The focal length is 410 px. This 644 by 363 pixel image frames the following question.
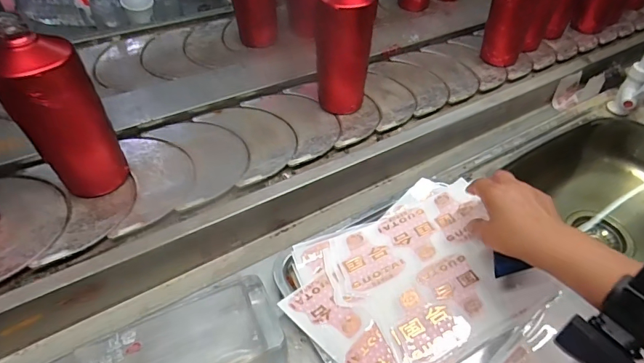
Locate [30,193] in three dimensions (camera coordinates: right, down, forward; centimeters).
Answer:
(-36.4, 1.5, 55.8)

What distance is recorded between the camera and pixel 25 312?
1.459 ft

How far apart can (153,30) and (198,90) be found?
0.739 feet

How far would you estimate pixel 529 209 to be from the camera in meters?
0.395

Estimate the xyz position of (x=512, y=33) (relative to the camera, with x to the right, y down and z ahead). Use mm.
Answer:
(357, -276, 738)

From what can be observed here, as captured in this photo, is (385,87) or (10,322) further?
(385,87)

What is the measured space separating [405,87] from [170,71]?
0.422 m

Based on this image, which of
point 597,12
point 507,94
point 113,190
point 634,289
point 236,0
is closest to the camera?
point 634,289

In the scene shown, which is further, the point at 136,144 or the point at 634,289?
the point at 136,144

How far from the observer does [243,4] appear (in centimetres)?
77.3

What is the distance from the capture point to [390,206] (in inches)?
21.36

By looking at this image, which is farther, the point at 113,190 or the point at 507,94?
the point at 507,94

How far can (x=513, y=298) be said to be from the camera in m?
0.448

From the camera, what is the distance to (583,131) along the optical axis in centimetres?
74.6

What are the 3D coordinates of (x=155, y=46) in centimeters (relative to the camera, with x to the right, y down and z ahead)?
(-31.3, -25.7, 81.9)

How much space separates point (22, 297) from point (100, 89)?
1.277ft

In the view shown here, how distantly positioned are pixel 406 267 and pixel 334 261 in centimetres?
8.6

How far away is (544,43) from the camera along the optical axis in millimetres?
842

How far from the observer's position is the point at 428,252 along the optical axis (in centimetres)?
49.4

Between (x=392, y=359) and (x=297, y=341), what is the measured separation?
3.90 inches

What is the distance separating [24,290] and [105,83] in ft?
1.301

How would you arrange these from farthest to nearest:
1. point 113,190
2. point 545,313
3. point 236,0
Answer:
point 236,0, point 113,190, point 545,313

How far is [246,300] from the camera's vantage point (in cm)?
42.3
